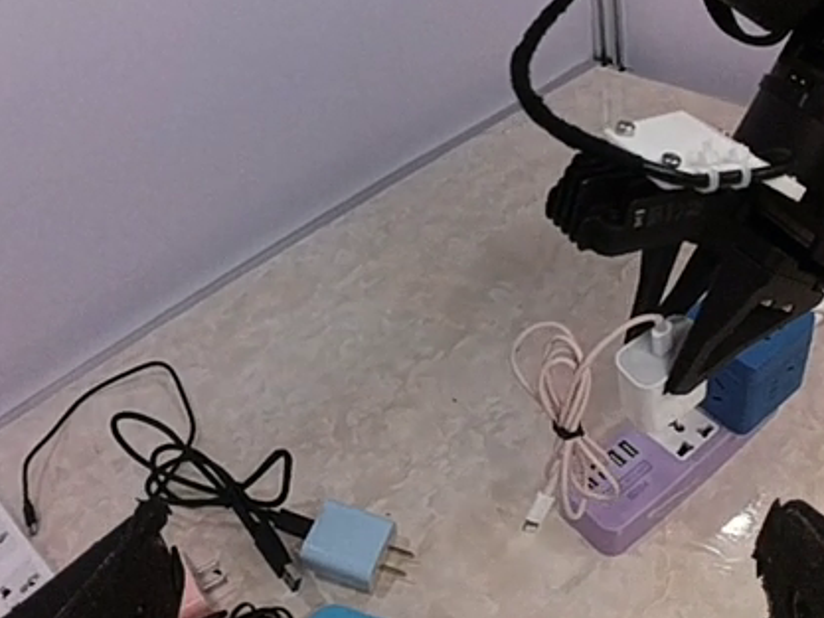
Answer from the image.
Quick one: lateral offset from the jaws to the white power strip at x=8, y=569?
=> Left: 28.7cm
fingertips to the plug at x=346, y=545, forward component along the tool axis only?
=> 17.1cm
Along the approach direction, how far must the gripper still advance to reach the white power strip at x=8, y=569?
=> 14.5cm
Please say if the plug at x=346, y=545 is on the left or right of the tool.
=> Left
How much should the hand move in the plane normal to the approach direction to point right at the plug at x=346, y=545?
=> Left: 6.1cm, down: 23.2cm
